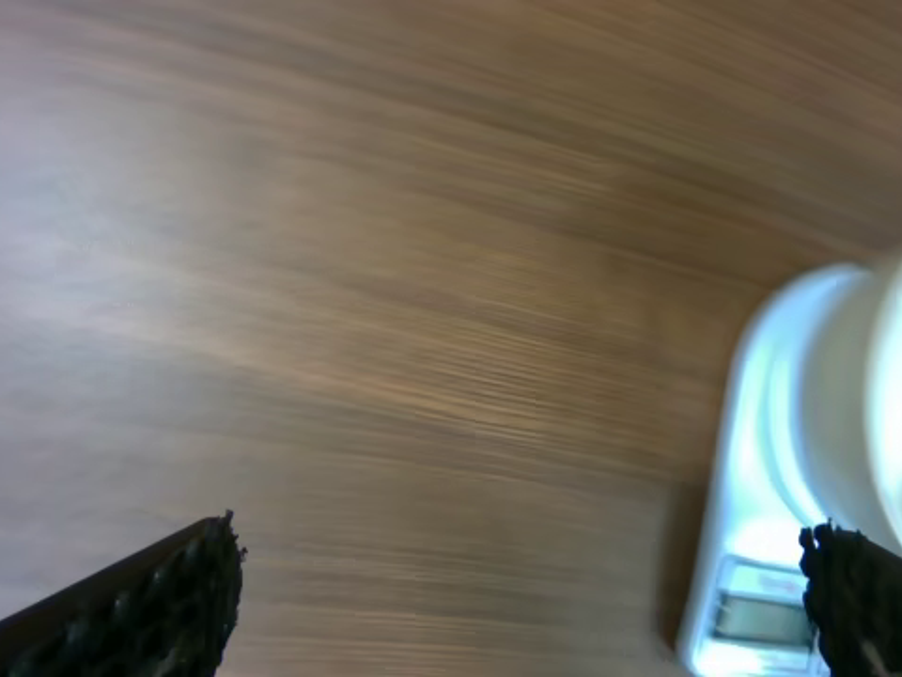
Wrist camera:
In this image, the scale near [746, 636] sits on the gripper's right.
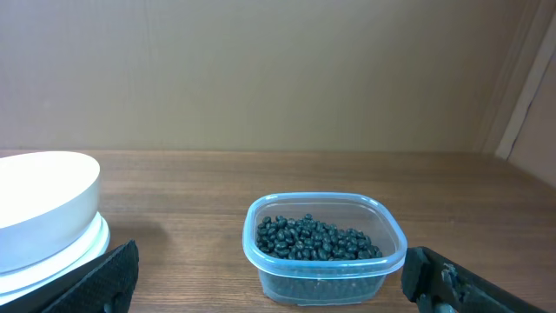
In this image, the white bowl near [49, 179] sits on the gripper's left.
